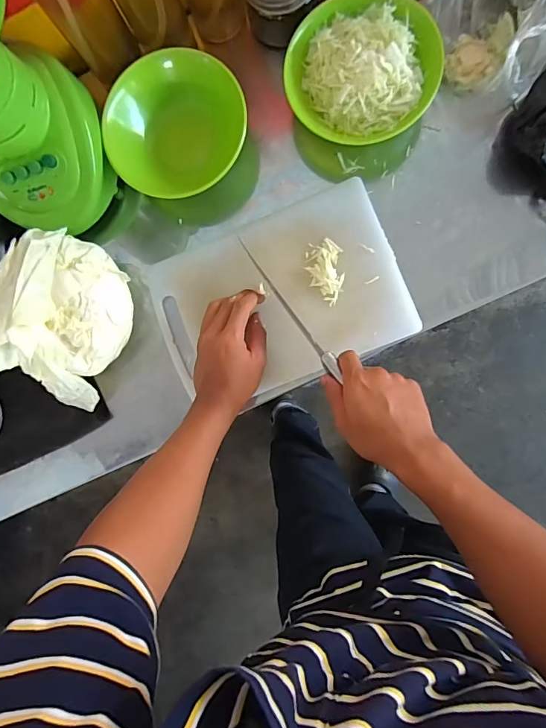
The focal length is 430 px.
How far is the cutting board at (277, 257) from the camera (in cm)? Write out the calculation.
Edges: (169, 353), (395, 254)
Real size ~ 31.0 cm
Size in pixels = sqrt((395 - 169)**2 + (353 - 254)**2) = 247 px
Distance = focal length * real size / size in pixels = 430 * 31.0 / 247 = 54.0 cm
